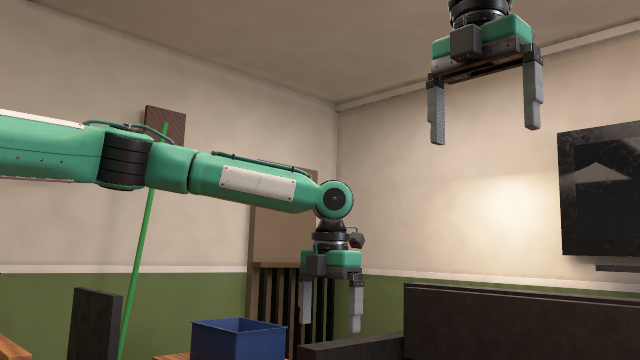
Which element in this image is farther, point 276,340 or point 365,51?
point 365,51

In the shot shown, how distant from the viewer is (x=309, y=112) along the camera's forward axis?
4.65m

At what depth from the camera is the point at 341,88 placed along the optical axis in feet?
14.54

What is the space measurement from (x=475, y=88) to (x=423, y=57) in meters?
0.51

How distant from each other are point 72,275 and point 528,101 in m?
3.18

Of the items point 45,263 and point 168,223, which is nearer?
point 45,263

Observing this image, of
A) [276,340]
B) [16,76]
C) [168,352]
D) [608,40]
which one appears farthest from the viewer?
[168,352]

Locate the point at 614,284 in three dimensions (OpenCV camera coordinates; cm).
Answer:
(181.3, 64.3, 292.7)

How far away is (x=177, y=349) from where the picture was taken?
11.415ft

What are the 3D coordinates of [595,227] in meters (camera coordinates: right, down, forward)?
(1.721, 0.297, 2.971)

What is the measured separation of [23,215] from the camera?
289.4 cm

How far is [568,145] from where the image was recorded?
315.6 cm

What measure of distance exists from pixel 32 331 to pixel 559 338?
288.7cm

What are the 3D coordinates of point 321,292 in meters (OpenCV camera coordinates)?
(0.013, 1.006, 4.252)

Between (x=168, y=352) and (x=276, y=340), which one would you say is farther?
(x=168, y=352)

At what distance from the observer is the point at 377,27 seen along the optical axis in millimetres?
3227

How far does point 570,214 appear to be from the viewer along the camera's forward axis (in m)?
3.09

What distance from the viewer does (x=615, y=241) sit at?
2.89 metres

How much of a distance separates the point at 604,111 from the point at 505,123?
66.6 cm

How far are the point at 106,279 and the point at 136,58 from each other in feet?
5.20

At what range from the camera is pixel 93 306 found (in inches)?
79.31

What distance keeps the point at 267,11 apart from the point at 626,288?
280.6 cm

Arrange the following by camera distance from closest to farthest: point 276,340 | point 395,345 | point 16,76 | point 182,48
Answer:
point 276,340 < point 395,345 < point 16,76 < point 182,48
